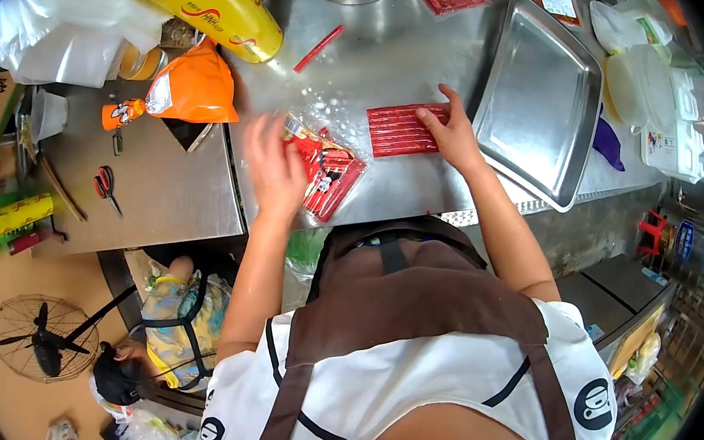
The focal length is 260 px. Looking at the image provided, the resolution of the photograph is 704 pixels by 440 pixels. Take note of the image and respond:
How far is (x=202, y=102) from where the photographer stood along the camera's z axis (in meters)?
0.348

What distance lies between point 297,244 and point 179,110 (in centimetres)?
72.6

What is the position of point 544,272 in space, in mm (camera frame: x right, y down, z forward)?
(273, 75, 295)

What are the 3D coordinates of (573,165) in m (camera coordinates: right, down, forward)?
(0.474, -0.113, 0.403)

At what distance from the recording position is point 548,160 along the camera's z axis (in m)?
0.426

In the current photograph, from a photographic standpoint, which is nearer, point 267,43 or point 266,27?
point 266,27

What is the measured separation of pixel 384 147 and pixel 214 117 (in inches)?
11.16

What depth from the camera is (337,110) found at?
0.415m

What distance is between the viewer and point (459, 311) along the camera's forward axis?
0.636ft

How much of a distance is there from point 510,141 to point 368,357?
17.71 inches

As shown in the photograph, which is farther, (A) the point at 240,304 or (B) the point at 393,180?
(B) the point at 393,180

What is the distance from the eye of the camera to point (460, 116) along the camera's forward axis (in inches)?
13.43

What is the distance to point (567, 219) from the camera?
136.5cm

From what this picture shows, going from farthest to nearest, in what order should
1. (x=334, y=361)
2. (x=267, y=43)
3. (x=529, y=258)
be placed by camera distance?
(x=267, y=43) > (x=529, y=258) > (x=334, y=361)

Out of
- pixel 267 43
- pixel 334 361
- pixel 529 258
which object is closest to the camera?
pixel 334 361

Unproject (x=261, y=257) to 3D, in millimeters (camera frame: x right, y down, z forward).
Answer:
(-123, 51, 342)

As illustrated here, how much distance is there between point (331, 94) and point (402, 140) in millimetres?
143

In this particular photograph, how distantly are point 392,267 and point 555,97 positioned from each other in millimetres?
501

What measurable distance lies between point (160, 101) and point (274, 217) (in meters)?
0.317

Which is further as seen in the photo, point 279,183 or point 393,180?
point 393,180

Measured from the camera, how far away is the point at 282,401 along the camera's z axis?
0.556 ft

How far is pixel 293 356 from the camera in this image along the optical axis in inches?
8.16

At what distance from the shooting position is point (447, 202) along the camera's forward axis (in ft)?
1.844
